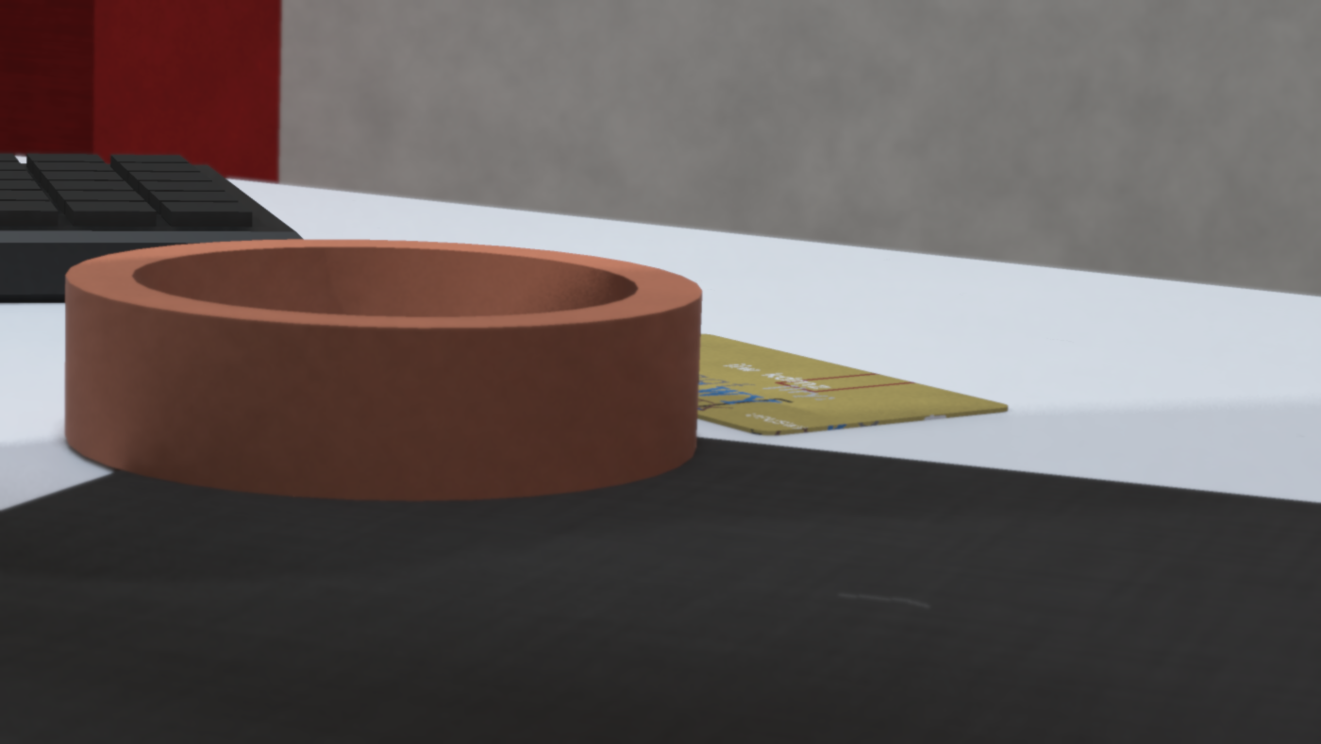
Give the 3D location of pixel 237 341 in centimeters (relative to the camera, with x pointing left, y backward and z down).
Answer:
(5.8, -42.1, -0.4)

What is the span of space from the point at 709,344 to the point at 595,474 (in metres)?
0.137

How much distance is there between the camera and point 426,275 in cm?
50.3

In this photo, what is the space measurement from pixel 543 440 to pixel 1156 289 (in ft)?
0.913

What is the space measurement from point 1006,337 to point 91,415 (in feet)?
0.706

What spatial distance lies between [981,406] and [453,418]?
123 millimetres

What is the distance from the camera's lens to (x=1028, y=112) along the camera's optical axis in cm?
256.9

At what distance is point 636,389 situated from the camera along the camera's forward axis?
1.441 ft

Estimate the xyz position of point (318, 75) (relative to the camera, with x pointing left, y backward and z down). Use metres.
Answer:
(0.279, -2.509, -0.242)

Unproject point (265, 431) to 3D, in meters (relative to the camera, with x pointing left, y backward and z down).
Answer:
(0.054, -0.422, 0.008)

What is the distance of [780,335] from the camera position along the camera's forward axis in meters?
0.588

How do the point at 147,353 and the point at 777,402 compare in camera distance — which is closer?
the point at 147,353

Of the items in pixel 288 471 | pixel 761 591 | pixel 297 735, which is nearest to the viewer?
pixel 297 735

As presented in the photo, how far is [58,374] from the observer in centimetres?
51.6

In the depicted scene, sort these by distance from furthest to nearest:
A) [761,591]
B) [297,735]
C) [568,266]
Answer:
[568,266], [761,591], [297,735]

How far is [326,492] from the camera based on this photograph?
42.2 centimetres

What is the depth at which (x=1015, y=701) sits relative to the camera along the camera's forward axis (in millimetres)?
332

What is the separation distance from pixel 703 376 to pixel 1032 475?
0.299ft

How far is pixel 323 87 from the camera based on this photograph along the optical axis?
2.511m

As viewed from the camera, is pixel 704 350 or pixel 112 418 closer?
pixel 112 418

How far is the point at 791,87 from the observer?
2.547 m

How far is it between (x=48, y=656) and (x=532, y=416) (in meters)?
0.106

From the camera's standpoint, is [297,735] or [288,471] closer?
[297,735]
